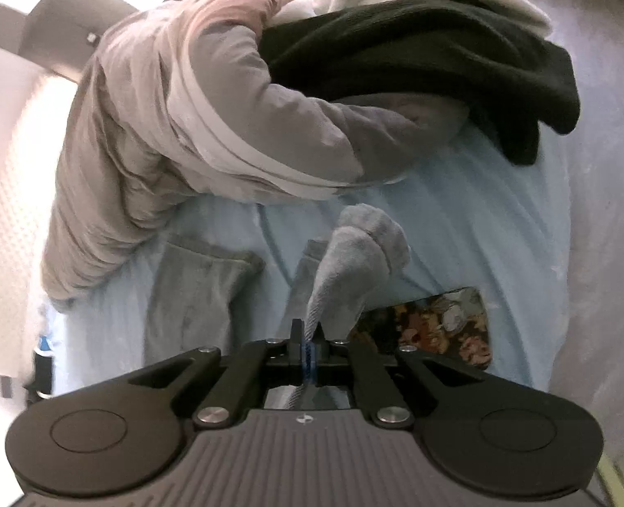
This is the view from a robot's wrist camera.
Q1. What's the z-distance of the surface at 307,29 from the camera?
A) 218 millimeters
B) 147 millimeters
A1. A

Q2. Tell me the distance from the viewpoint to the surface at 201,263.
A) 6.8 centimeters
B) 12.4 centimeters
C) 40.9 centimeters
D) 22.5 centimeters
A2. C

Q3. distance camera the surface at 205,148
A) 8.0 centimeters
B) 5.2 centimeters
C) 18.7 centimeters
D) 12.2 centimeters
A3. C

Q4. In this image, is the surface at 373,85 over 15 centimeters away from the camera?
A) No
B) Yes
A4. B

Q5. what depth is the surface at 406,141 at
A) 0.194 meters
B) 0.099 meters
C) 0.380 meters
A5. A

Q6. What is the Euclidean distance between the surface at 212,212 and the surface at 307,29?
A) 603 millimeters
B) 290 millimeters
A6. B

